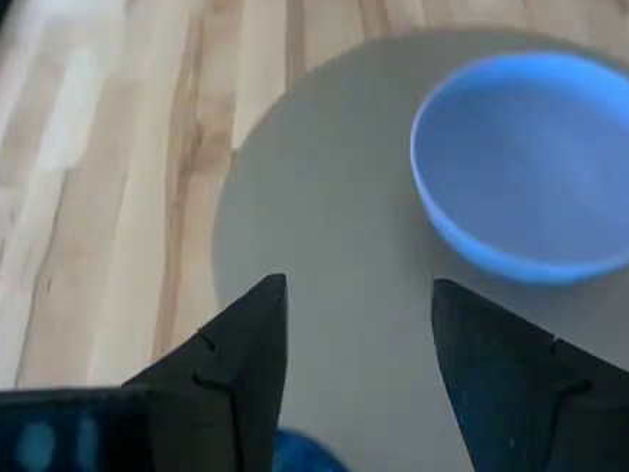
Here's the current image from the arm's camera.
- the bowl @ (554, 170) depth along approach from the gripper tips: 0.221 meters
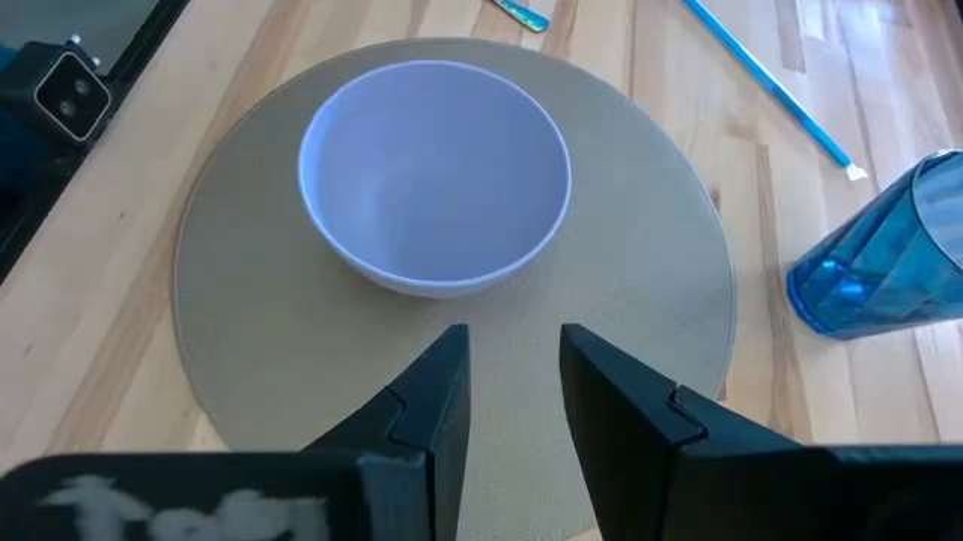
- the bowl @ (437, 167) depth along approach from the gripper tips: 0.241 meters
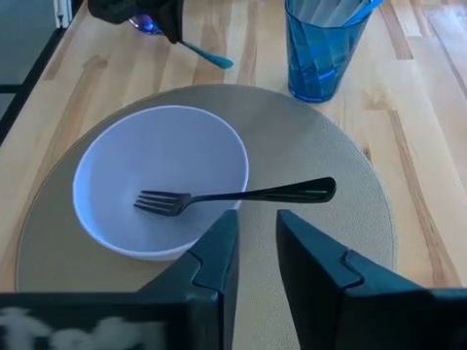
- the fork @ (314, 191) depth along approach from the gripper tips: 0.091 meters
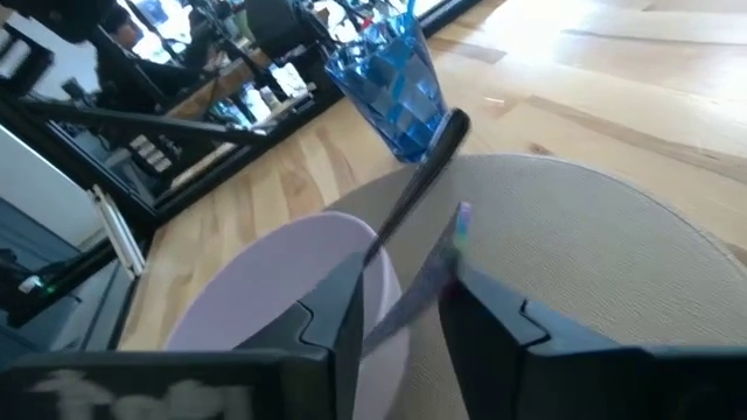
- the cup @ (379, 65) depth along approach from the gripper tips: 0.219 meters
